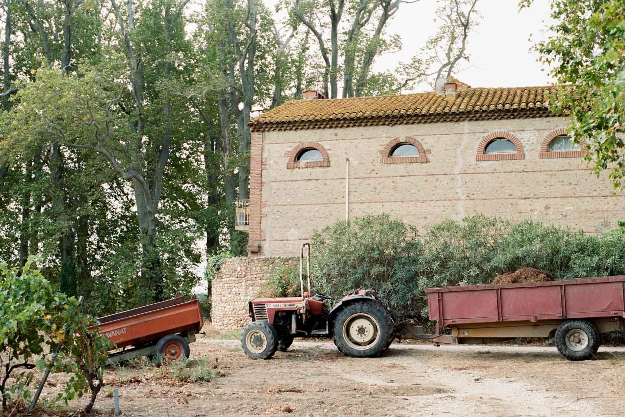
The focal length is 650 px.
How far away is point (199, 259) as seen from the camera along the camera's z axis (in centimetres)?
3294

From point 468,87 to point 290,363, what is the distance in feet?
50.1

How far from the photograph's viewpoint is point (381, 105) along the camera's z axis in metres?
23.0

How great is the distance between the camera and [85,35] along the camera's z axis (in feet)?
103

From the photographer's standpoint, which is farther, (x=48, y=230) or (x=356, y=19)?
(x=356, y=19)

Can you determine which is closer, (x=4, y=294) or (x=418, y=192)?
(x=4, y=294)

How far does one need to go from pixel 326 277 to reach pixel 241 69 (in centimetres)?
1533

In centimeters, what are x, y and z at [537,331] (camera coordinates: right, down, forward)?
(413, 226, 1193)

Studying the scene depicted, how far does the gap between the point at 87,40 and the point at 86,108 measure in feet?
25.0

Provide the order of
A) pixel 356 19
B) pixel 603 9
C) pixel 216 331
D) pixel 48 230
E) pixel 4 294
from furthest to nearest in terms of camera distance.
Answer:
pixel 356 19 → pixel 48 230 → pixel 216 331 → pixel 603 9 → pixel 4 294

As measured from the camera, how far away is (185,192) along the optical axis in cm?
3425

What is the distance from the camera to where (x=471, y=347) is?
592 inches

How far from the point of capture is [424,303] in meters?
17.0

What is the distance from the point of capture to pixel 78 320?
6840 mm

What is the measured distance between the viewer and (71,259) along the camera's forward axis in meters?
29.7

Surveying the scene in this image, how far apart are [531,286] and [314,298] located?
164 inches

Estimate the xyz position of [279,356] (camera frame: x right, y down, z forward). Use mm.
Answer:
(-657, 2960, 13000)

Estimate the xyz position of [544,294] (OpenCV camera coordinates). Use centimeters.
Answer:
(415, 154, 1162)

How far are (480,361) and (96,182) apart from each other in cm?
2193

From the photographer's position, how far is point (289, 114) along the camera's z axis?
2291 centimetres

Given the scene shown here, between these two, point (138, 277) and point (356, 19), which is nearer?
point (138, 277)

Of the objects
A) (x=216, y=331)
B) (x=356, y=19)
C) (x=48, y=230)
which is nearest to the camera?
(x=216, y=331)

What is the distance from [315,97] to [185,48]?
9708 mm
